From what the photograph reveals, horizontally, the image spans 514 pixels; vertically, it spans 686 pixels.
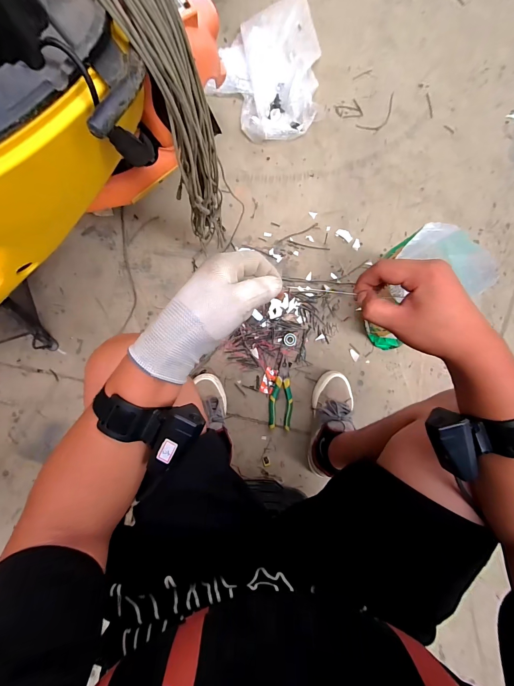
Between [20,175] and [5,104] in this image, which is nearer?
[5,104]

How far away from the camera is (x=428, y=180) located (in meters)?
0.927

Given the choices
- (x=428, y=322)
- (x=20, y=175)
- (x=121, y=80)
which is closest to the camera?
(x=428, y=322)

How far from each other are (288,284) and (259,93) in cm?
58.6

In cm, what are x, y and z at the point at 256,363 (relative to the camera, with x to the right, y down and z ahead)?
(-0.3, 5.7, 80.3)

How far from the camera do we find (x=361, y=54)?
3.187ft

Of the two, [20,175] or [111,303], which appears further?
[111,303]

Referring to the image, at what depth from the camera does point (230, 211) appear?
848 millimetres

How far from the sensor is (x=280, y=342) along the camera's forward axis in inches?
32.10

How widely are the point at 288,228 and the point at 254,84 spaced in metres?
0.449

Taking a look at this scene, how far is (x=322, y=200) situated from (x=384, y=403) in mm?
627

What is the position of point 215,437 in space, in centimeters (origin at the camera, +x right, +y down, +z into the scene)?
(-6.2, 14.2, 44.1)

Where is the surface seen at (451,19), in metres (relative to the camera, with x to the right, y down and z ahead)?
(0.668, -1.110, 1.009)

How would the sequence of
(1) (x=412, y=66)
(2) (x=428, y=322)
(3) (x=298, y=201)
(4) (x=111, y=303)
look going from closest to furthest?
(2) (x=428, y=322) < (4) (x=111, y=303) < (3) (x=298, y=201) < (1) (x=412, y=66)

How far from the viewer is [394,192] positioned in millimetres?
915

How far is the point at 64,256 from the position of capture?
78.9cm

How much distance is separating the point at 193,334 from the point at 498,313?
1022 mm

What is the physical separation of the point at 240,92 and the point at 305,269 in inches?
22.61

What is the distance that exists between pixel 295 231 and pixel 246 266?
2.125 feet

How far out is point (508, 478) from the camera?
0.906 ft

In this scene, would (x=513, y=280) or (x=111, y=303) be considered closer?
(x=111, y=303)

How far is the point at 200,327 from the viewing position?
25.6 centimetres

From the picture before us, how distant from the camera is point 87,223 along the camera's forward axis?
0.822 m
